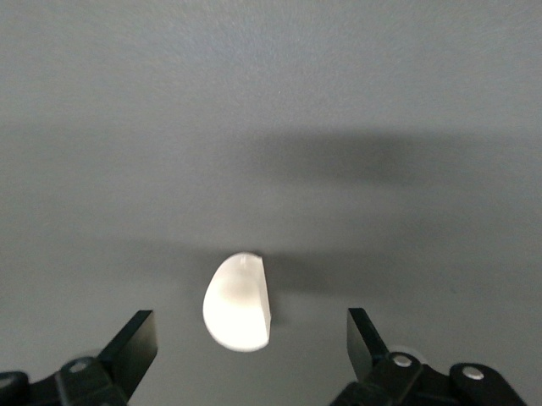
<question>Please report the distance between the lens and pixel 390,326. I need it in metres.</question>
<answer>0.259 metres</answer>
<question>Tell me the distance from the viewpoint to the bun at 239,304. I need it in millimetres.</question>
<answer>225 millimetres</answer>
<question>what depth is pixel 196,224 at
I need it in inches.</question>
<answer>9.4 inches</answer>
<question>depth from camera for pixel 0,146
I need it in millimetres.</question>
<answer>227 millimetres</answer>
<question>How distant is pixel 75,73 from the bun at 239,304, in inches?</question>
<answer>7.2 inches</answer>
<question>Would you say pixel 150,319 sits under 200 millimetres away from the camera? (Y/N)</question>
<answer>Y</answer>
